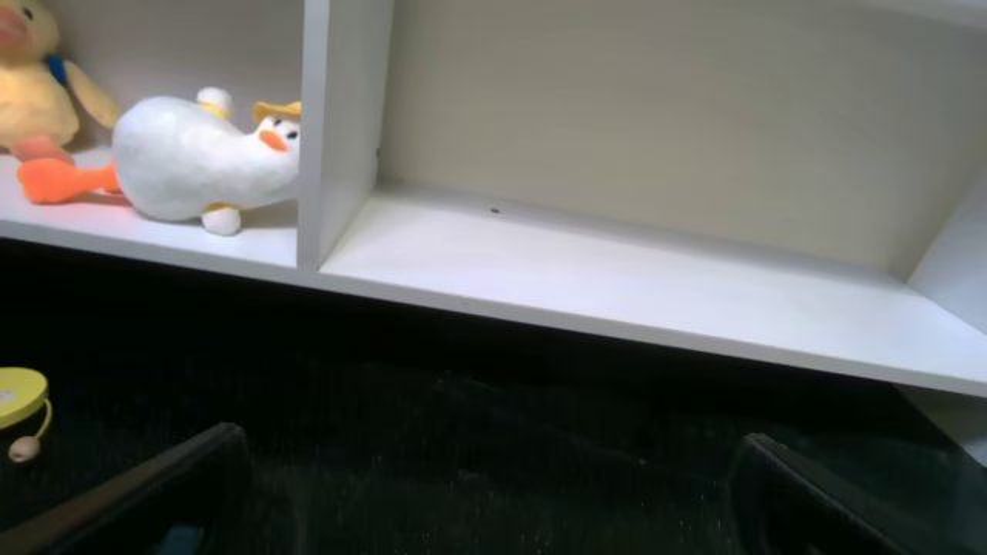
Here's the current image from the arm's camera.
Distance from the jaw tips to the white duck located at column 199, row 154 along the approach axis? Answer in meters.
0.220 m
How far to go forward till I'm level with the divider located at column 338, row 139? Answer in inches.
9.2 in
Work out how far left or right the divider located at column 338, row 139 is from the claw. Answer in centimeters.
9.7 cm to the left
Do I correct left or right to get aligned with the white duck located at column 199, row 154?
left
